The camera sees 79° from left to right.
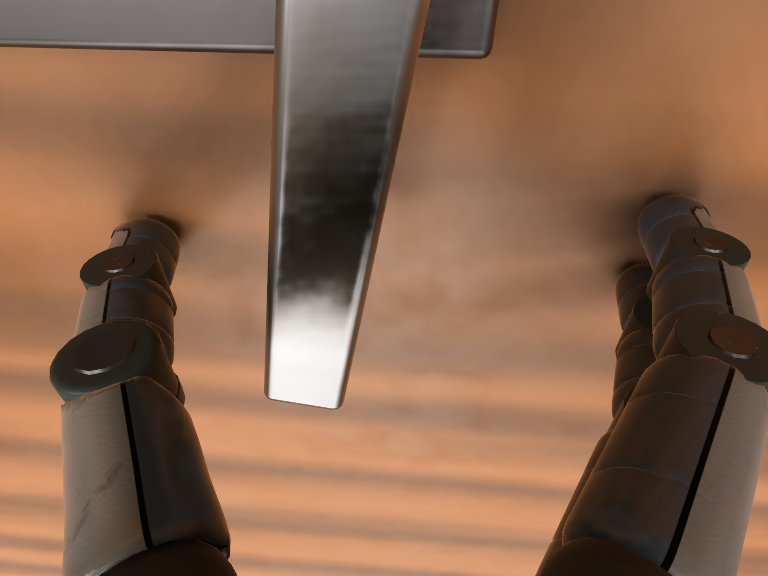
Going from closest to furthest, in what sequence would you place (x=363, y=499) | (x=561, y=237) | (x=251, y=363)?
(x=561, y=237)
(x=251, y=363)
(x=363, y=499)

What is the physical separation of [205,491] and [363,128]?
53mm

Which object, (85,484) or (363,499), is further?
(363,499)

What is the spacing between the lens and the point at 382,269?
0.127 meters

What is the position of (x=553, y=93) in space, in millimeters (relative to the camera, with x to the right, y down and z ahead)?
(35, -40, 95)

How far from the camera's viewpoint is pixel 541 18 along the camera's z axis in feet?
0.285

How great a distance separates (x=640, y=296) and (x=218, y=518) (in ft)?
0.323

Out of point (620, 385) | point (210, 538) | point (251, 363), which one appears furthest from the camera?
point (251, 363)

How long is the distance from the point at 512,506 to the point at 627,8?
19.4cm

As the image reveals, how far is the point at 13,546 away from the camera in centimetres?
27.5

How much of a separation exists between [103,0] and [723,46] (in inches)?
4.43

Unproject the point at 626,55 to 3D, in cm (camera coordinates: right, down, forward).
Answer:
(4.7, -4.5, 9.0)

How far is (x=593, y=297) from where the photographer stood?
12.9 centimetres

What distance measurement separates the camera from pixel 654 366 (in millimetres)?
69

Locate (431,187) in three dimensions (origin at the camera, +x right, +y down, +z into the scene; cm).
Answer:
(1.1, -2.4, 11.0)

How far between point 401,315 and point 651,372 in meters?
0.078

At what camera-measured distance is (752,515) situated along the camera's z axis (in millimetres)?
200

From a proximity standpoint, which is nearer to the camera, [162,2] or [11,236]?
[162,2]

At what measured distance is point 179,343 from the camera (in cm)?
15.1

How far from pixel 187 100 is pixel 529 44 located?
0.236 feet

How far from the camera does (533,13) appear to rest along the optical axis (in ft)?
0.283

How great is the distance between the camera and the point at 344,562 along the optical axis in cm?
26.1

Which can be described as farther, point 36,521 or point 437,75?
point 36,521
